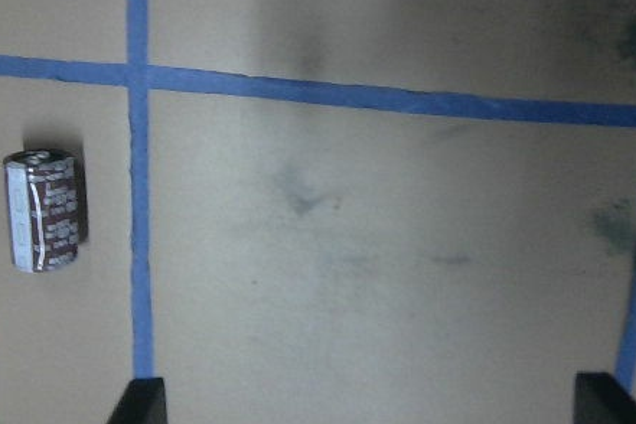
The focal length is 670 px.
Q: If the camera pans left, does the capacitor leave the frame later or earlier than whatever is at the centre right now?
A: later
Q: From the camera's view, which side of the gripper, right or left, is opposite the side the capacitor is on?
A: right
